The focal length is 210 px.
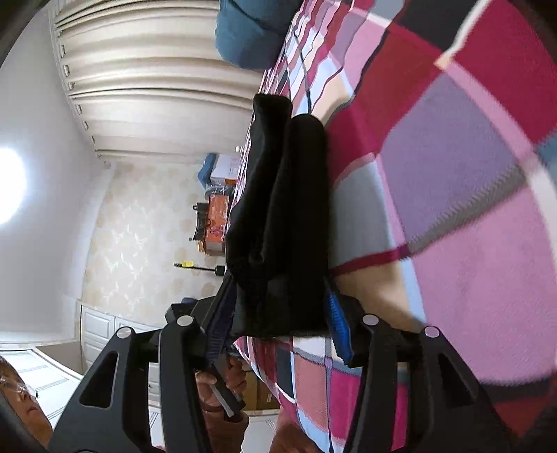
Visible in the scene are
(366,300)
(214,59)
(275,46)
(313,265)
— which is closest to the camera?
(366,300)

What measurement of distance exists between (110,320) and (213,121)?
231.1 centimetres

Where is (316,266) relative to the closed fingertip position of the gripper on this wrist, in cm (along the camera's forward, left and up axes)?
(0.3, -2.3, 1.0)

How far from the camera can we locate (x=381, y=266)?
10.1 centimetres

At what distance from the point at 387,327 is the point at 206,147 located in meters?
2.311

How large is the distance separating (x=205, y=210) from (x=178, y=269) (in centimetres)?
71.5

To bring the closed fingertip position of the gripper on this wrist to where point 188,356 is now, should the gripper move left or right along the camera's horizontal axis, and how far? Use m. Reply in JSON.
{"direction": "left", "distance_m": 0.031}

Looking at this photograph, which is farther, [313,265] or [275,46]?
[275,46]

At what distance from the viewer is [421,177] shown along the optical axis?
7.3 cm

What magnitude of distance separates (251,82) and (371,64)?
5.255ft

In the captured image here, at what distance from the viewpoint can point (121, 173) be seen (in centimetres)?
221.6

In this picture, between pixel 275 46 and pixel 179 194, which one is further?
pixel 179 194

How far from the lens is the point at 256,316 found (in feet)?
0.423

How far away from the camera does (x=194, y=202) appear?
239.4cm

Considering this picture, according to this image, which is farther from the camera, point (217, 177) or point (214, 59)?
point (217, 177)

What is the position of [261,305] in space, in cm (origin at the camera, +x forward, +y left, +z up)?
(12.9, 1.0, -5.1)

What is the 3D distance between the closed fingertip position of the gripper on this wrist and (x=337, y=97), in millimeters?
149

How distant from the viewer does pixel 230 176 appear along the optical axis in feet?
7.169

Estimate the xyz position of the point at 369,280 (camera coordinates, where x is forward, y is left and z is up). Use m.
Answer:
(0.108, -0.051, -0.031)

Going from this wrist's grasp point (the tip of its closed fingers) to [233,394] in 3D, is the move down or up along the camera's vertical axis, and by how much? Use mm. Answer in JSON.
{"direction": "down", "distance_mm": 247}

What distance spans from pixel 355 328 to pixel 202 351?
62 mm

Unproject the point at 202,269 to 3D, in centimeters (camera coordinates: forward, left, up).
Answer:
(203.0, 75.2, -44.7)

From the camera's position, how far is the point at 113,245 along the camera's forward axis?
1931mm

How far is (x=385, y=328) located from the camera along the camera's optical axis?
73mm

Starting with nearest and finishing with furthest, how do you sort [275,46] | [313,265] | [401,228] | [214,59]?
[401,228] → [313,265] → [275,46] → [214,59]

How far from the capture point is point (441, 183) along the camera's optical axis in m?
0.062

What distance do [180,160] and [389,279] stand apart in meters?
2.644
